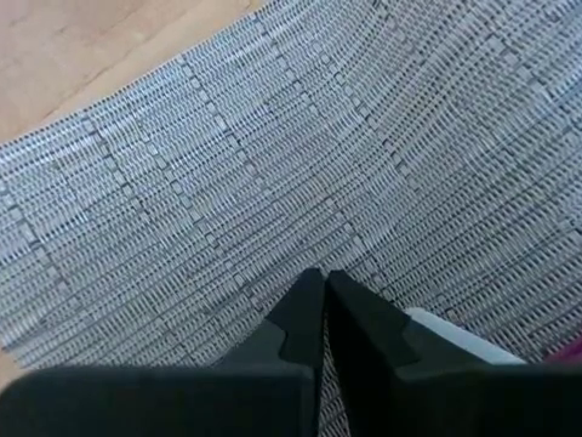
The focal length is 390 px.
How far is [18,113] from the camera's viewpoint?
0.094m

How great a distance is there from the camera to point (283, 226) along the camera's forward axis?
0.323 ft

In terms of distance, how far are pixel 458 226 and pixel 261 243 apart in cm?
5.1

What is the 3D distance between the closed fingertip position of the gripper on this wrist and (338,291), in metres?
0.020

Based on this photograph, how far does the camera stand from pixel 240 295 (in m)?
0.096

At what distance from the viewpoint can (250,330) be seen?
0.097 m

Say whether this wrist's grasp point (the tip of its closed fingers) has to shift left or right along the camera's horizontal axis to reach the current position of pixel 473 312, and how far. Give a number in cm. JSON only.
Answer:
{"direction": "right", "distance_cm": 3.6}

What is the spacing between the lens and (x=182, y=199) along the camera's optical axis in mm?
97

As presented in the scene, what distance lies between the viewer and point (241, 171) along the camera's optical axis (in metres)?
0.098

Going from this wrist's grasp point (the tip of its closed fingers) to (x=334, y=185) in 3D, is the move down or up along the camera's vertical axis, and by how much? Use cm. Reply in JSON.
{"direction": "up", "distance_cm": 2.9}

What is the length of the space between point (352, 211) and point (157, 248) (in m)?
0.050

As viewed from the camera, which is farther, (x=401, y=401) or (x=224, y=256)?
(x=224, y=256)

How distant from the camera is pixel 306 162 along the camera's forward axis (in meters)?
0.100

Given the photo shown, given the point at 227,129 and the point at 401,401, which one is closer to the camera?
the point at 401,401

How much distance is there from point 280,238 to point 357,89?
45 millimetres

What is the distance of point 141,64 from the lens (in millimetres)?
97

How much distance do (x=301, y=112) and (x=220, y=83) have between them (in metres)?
0.022

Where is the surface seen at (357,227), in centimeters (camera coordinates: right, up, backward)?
(1.7, -0.2, -10.1)

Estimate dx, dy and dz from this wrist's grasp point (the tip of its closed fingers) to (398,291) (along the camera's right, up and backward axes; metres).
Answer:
(0.017, 0.001, 0.008)

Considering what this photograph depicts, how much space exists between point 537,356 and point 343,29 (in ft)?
0.323

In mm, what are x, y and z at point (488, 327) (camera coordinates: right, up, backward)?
(50, -28, -99)

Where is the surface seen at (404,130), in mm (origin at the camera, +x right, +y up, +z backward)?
(30, 23, -104)

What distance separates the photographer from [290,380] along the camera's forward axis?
3.4 cm

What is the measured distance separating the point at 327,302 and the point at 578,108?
0.077m

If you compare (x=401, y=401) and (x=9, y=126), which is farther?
(x=9, y=126)
